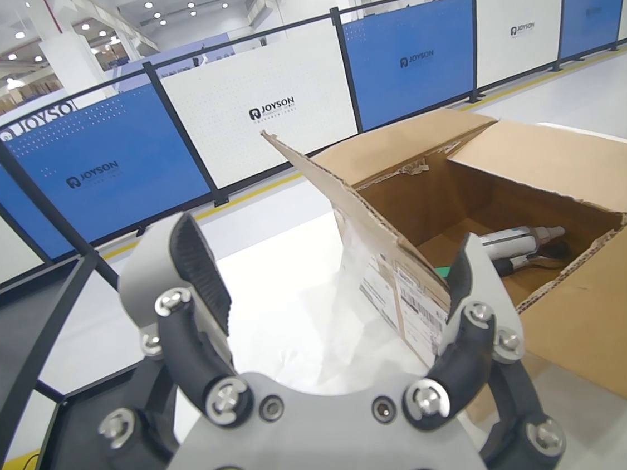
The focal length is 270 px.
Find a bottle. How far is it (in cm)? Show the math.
Position in the image: (523, 240)
Endpoints: (520, 226), (526, 255)
Span in pixels = √((526 − 520)² + (255 − 226)²) = 30 px
Real span ≈ 3.9 cm
Distance = focal length × real span ÷ span in pixels = 270 × 3.9 ÷ 30 = 35.1 cm
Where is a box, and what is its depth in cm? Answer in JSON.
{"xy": [406, 187], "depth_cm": 38.3}
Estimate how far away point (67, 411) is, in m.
0.635
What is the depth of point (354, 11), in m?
2.235
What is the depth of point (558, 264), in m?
0.339
